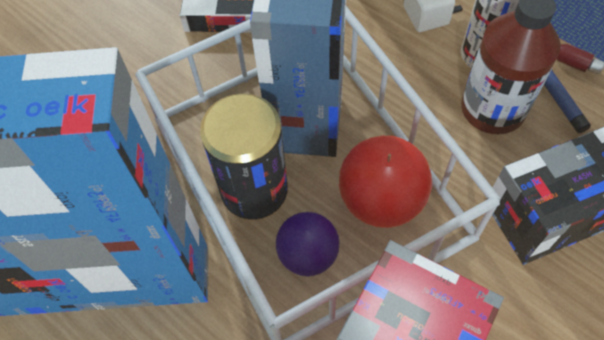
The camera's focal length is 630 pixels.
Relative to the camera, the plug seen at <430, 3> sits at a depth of 66.4 cm.
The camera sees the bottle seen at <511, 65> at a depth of 54.2 cm.
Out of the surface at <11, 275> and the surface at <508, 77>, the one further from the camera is the surface at <508, 77>.
